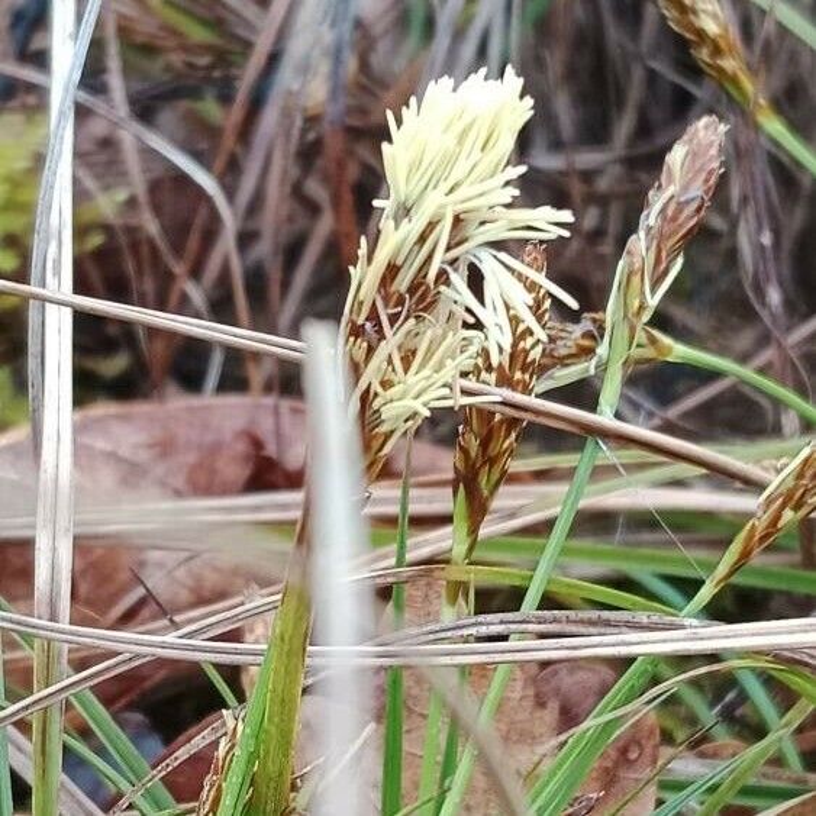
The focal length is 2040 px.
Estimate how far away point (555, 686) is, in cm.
13.0
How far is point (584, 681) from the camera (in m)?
0.13
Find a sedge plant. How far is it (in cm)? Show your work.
Position in the image: (408, 348)
Endpoints: (239, 812), (506, 76)
Size in pixels = √((506 - 239)² + (812 - 76)²) = 783 px
Actual size ≈ 3.2 cm
Distance from the camera = focal length · actual size / size in pixels = 2040 · 3.2 / 783 = 8.3 cm
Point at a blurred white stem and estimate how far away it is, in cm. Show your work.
Position in the image: (338, 563)
Endpoints: (325, 323), (347, 810)
Size in pixels = √((347 - 325)² + (810 - 323)²) = 487 px
Actual size ≈ 1.9 cm
Distance from the camera = focal length · actual size / size in pixels = 2040 · 1.9 / 487 = 8.0 cm
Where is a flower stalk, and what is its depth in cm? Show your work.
Position in the image: (621, 342)
Endpoints: (452, 812), (708, 116)
Size in pixels = √((708 - 452)² + (812 - 116)²) = 742 px
Actual size ≈ 3.9 cm
Distance from the camera = focal length · actual size / size in pixels = 2040 · 3.9 / 742 = 10.7 cm
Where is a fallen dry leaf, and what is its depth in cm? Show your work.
Position in the image: (538, 723)
Endpoints: (408, 671), (654, 787)
Size in pixels = √((654 - 408)² + (787 - 671)²) = 272 px
Actual size ≈ 1.7 cm
Distance from the camera = focal length · actual size / size in pixels = 2040 · 1.7 / 272 = 12.8 cm
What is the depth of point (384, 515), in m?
0.17
